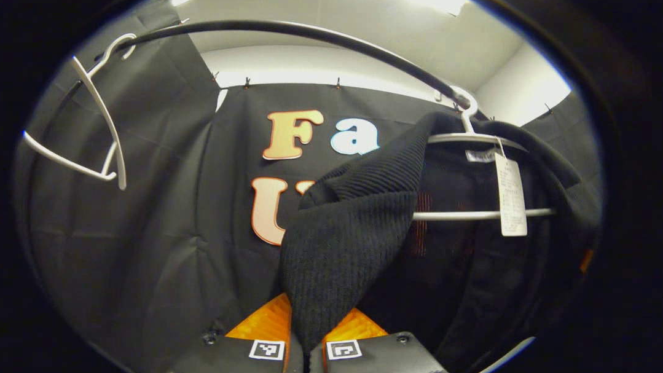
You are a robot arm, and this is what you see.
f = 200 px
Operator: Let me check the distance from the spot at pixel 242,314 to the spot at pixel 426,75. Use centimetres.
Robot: 112.0
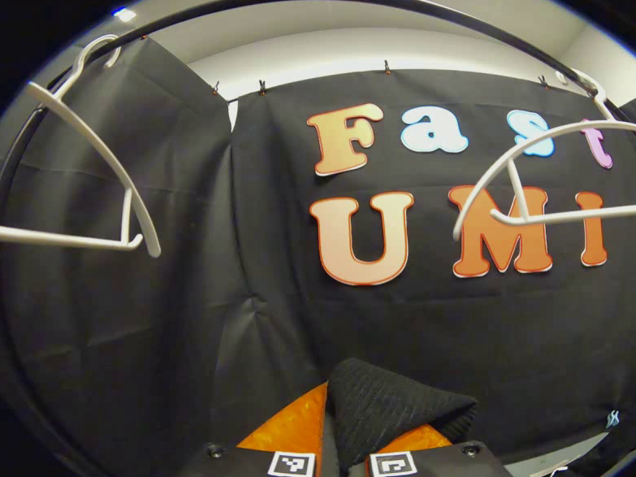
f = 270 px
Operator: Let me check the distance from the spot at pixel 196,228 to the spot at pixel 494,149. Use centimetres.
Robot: 97.2
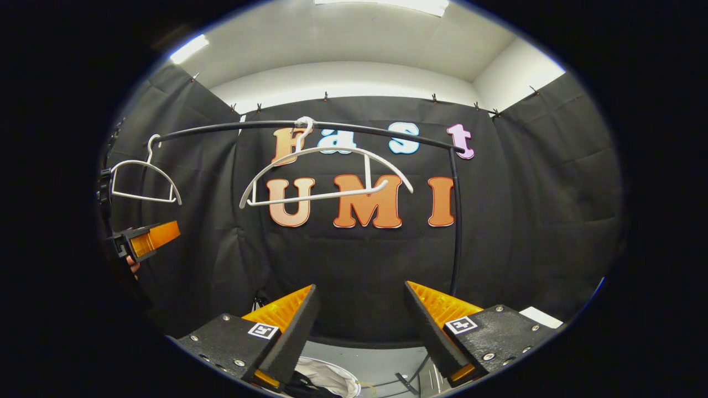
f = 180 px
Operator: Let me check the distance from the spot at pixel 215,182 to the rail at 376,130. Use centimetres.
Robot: 109.6
